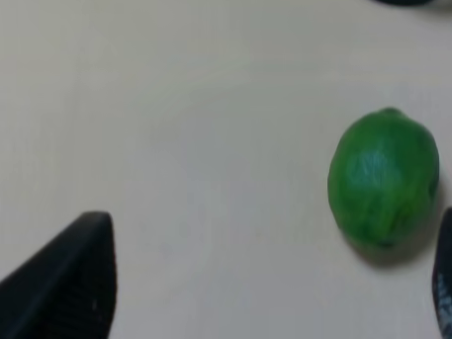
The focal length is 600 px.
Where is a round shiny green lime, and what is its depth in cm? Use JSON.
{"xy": [384, 179], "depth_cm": 31.6}
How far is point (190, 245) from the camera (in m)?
0.352
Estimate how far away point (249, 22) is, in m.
0.453
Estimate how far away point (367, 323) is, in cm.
32.9
